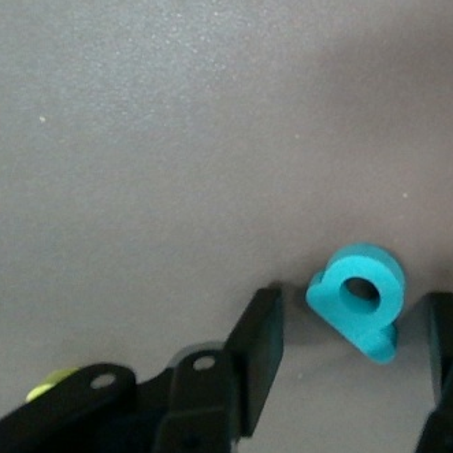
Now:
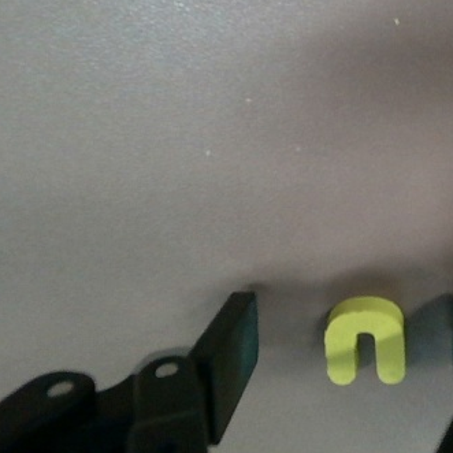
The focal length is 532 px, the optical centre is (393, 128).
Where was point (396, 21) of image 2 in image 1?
[46, 119]
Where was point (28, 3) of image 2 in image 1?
out of view
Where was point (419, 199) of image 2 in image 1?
[99, 276]
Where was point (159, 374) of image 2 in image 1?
on the gripper
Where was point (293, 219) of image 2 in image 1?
out of view
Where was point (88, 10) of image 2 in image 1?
out of view
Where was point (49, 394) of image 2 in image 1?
on the gripper
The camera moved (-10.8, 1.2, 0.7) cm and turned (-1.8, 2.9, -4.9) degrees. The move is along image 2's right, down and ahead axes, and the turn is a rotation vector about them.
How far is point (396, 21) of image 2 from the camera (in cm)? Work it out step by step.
In image 1: (46, 119)
Lens distortion: too large to triangulate
Depth ≈ 14.0 cm
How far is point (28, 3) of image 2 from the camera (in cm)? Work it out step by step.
In image 1: out of view, so can't triangulate
Depth ≈ 14.2 cm
